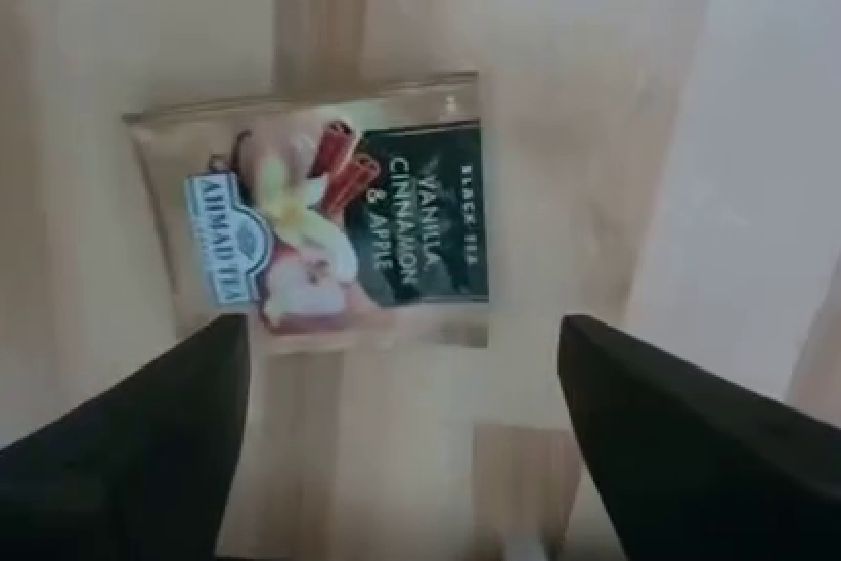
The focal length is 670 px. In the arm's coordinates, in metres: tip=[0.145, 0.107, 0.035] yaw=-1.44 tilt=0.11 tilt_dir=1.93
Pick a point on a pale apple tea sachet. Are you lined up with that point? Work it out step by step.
Pale apple tea sachet: pixel (320, 195)
Going straight down, the gripper lands at: (408, 234)
Gap right in the picture ≈ -0.020 m
Gap up in the picture ≈ 0.009 m
Picture right, in the arm's axes = (cos(yaw), sin(yaw)) = (cos(-1.44), sin(-1.44)) = (0.130, -0.991)
Picture up, in the arm's axes = (-sin(yaw), cos(yaw)) = (0.991, 0.130)
Move = gap right × picture right + gap up × picture up = -0.020 × (0.130, -0.991) + 0.009 × (0.991, 0.130) = (0.006, 0.021) m
Target = tip + move = (0.145, 0.107) + (0.006, 0.021) = (0.151, 0.128) m
Distance to move = √(0.006² + 0.021²) = 0.022 m
Lined up (within 0.02 m)? 0.022 ≥ 0.02, so no
